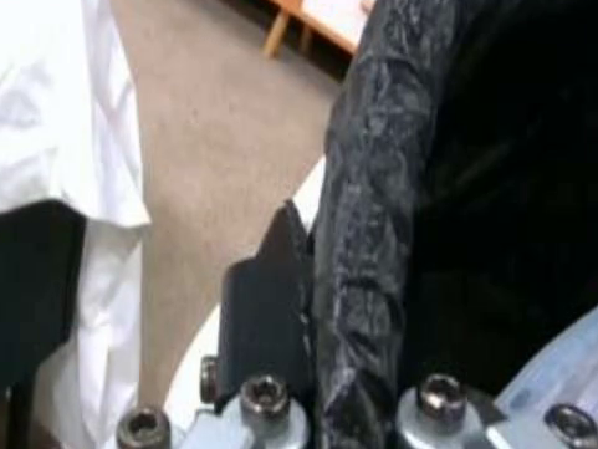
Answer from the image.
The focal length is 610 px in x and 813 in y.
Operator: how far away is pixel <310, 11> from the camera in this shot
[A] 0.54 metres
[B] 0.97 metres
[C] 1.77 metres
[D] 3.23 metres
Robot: [C] 1.77 metres
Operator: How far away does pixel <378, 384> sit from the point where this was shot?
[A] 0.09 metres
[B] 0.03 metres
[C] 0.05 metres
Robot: [A] 0.09 metres
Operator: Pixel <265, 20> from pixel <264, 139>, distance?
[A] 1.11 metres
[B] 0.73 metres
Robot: [B] 0.73 metres
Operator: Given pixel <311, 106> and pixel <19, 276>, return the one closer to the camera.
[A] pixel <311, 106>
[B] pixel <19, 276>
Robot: [B] pixel <19, 276>
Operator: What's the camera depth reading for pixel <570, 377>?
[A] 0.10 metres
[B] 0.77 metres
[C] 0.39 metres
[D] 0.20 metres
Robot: [D] 0.20 metres
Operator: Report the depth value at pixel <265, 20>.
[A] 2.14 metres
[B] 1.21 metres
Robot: [A] 2.14 metres
